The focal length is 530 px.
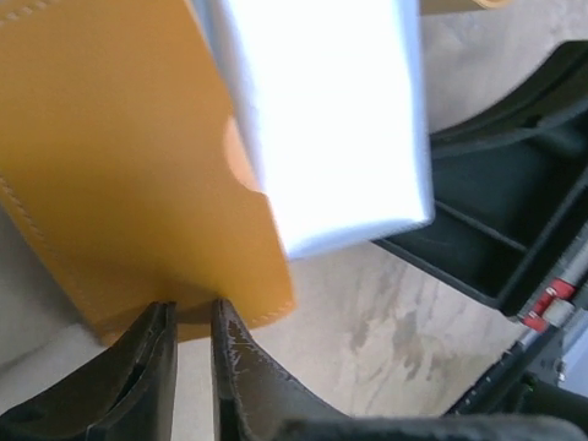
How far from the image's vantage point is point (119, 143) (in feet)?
0.382

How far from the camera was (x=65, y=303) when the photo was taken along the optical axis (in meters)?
0.142

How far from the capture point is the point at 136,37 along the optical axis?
10.9 centimetres

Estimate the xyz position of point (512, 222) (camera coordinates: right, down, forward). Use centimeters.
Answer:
(7.8, 0.1, 20.3)

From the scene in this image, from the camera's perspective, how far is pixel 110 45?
0.107 meters

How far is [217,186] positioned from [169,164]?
0.54 inches

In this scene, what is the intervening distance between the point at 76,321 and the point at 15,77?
0.244 feet

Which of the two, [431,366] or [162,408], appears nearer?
[162,408]

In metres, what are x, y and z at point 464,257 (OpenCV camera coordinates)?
(0.063, 0.014, 0.207)

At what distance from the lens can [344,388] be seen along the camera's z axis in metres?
0.267

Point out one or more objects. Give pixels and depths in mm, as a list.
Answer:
- glossy pale grey leaf [319, 83]: 149 mm

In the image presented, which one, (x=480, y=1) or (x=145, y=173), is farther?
(x=480, y=1)

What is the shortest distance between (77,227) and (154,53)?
0.147ft

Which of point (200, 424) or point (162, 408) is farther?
point (200, 424)

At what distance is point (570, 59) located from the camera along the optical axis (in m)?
0.210

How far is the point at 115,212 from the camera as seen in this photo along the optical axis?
12.3 centimetres

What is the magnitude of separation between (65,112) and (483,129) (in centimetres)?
15.0

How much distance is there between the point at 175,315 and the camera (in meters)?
0.143
